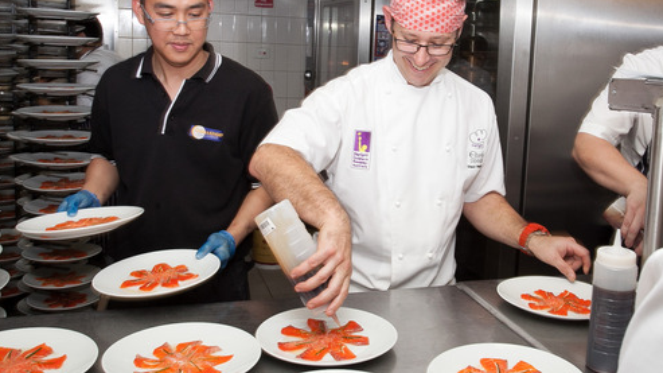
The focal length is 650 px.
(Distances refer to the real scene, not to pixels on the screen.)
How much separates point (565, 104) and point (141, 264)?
171 centimetres

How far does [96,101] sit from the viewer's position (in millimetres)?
2529

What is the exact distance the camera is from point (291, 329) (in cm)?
143

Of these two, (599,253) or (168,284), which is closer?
(599,253)

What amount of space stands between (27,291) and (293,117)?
5.40ft

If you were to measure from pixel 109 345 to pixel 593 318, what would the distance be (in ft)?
3.29

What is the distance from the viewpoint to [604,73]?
8.45 ft

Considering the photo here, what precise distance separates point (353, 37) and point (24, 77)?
1832 millimetres

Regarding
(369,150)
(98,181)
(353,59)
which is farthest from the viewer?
(353,59)

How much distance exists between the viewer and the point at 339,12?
4330mm

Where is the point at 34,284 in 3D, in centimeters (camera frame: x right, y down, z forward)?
(-121, 40, 277)

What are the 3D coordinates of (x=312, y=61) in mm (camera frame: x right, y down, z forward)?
(-144, -1008, 5224)

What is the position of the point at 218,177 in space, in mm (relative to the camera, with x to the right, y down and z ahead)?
(-399, -34, 2352)

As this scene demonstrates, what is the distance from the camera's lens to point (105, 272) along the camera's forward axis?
1729 millimetres

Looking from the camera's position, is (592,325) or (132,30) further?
(132,30)

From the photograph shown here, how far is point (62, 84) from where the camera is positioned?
9.93 feet

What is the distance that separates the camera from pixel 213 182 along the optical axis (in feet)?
7.68

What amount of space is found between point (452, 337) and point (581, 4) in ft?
5.36

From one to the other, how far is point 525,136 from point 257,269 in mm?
3543

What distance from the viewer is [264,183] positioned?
1.82 metres

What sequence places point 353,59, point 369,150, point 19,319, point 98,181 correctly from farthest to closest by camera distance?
point 353,59
point 98,181
point 369,150
point 19,319

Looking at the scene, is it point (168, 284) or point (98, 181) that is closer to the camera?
point (168, 284)

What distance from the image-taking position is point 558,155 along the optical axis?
2582mm
